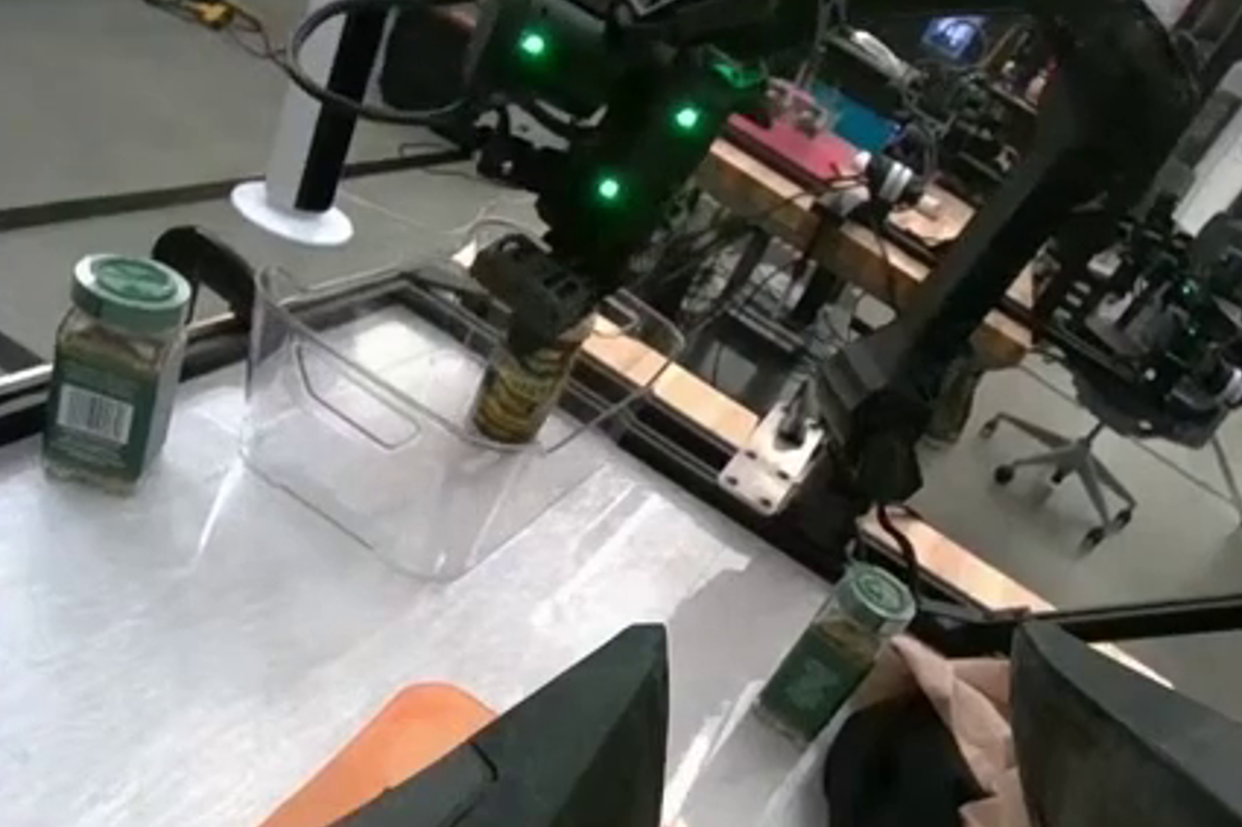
1. Please estimate the real-world length of the green-lidded spice jar seen at (130, 293), taking its longest visible dimension.
Roughly 11 centimetres.
2. Work out how far the green-lidded spice jar seen at (130, 293) is from the camera's viewpoint.
Roughly 41 centimetres.
